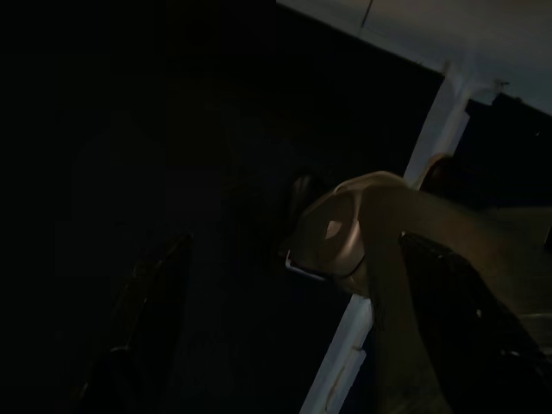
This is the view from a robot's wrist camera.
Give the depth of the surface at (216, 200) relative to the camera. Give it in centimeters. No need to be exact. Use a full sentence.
The camera sees the surface at (216, 200) at a depth of 59 centimeters.
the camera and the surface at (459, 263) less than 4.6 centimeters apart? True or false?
False.
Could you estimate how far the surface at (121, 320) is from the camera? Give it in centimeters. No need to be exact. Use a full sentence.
Measured from the camera, the surface at (121, 320) is 7 centimeters away.
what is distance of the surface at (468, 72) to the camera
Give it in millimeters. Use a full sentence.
The surface at (468, 72) has a depth from the camera of 598 millimeters.
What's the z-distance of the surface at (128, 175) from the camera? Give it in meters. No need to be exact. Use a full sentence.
Relative to the camera, the surface at (128, 175) sits at a depth of 0.56 meters.
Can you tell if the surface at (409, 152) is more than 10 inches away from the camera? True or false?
True.
